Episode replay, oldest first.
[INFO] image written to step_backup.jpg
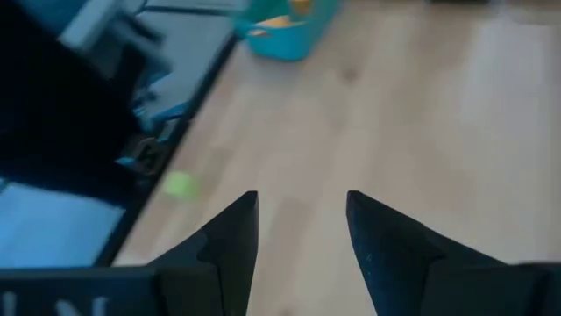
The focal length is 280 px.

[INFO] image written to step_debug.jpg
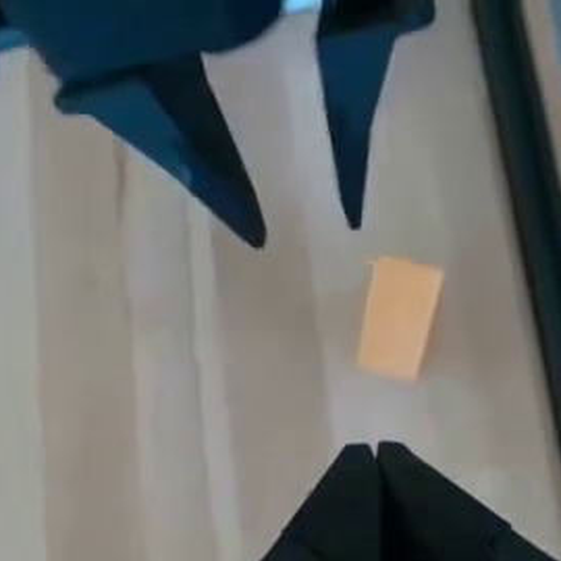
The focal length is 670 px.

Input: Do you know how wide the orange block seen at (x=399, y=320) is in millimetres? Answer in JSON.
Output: {"estimate_mm": 31}
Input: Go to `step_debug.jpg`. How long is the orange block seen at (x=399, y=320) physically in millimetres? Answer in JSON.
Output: {"estimate_mm": 55}
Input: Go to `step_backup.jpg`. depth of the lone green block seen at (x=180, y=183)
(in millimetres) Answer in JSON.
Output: {"estimate_mm": 378}
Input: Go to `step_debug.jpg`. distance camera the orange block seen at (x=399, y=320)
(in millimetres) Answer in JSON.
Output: {"estimate_mm": 319}
